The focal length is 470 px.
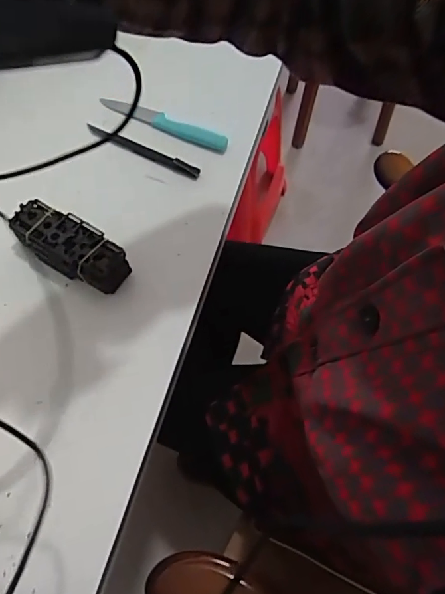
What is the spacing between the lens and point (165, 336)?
46.8 cm

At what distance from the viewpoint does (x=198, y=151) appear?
0.571 meters

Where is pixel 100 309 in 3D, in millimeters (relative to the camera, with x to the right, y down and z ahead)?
(-123, 12, 475)

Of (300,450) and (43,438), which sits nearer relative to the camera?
(43,438)

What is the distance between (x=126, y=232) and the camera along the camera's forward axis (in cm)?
50.9

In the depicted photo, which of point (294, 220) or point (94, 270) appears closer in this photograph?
point (94, 270)

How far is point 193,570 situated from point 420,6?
446 mm

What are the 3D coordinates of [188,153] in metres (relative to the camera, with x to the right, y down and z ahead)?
(-0.041, -0.173, 0.567)

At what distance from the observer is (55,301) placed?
1.560 feet

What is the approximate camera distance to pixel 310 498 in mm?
455

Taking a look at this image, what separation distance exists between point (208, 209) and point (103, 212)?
0.384 feet

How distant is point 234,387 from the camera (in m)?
0.580

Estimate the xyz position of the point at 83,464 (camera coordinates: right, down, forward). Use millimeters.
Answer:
(-122, 148, 414)

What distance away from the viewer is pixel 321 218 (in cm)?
155.5

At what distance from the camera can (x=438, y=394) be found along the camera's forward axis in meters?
0.234

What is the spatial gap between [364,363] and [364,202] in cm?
134.4

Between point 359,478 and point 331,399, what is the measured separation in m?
0.061

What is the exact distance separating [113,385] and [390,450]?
10.47 inches

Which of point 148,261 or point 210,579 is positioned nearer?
point 210,579

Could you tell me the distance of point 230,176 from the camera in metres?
0.549

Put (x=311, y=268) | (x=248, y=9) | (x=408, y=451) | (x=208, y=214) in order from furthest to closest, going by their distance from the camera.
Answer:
(x=311, y=268), (x=208, y=214), (x=248, y=9), (x=408, y=451)

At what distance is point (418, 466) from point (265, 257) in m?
0.574

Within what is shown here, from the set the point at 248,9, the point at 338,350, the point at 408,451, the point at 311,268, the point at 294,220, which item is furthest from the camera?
the point at 294,220
